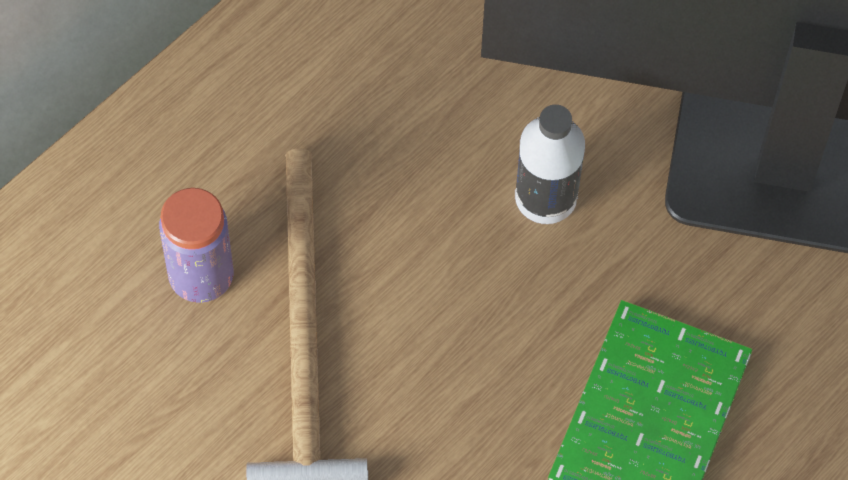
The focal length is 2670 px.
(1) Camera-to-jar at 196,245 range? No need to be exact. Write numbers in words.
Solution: two hundred forty-two centimetres
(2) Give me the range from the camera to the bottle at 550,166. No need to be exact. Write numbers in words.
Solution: two hundred forty-seven centimetres
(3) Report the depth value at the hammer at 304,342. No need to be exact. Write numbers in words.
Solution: two hundred forty-nine centimetres
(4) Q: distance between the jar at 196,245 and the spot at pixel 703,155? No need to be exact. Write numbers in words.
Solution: fifty-two centimetres
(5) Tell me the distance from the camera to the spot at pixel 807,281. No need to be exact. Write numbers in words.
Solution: two hundred fifty-five centimetres
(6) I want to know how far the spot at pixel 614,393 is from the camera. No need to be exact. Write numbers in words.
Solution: two hundred forty-nine centimetres
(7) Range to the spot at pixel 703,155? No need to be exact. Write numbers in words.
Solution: two hundred sixty centimetres
